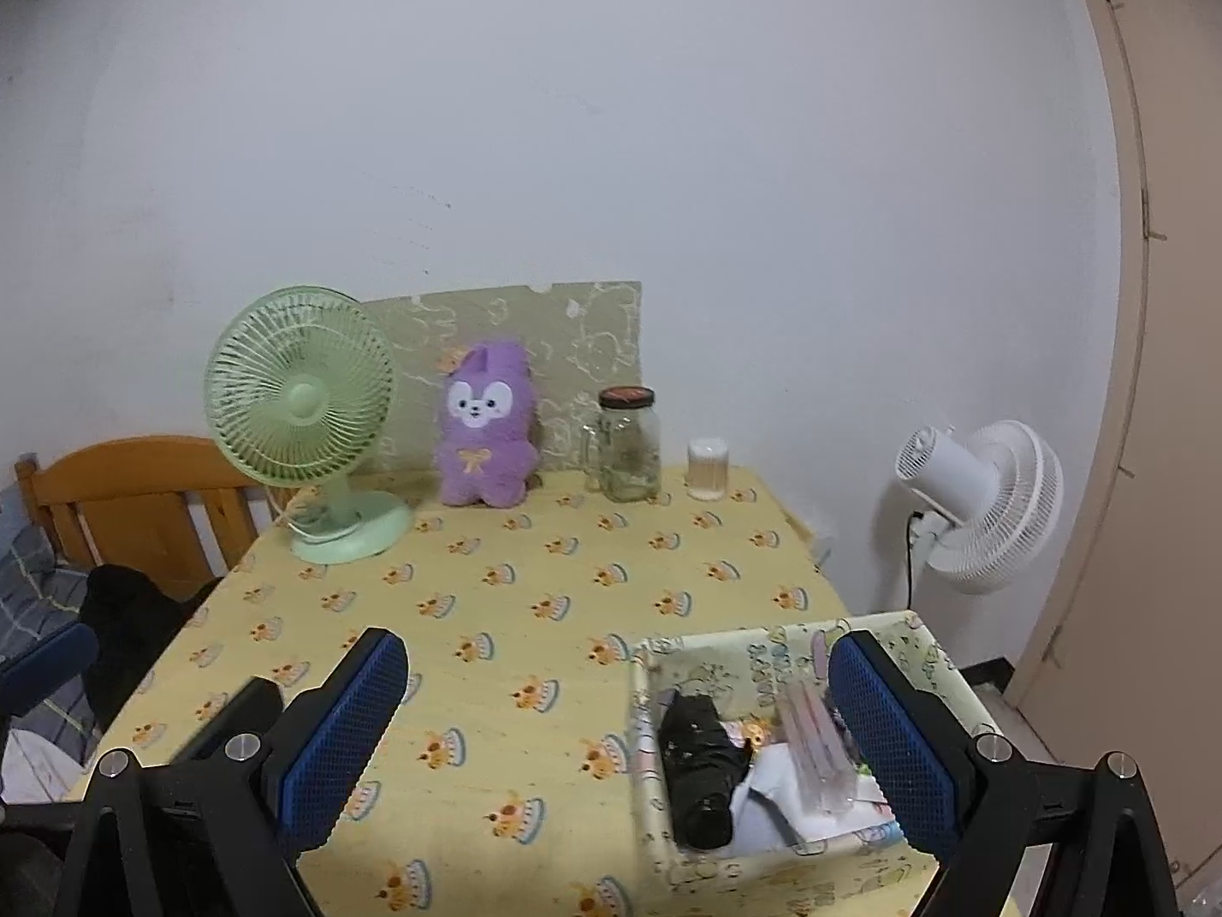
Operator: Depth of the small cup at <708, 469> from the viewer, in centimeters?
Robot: 69.4 centimeters
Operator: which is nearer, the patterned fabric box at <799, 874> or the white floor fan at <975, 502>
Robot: the patterned fabric box
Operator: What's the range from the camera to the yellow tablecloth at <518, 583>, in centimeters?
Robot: 54.0 centimeters
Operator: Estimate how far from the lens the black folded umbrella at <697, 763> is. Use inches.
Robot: 9.7 inches
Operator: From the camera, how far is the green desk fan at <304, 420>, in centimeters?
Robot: 46.2 centimeters
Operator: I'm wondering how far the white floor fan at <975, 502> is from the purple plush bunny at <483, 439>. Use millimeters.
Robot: 720 millimeters
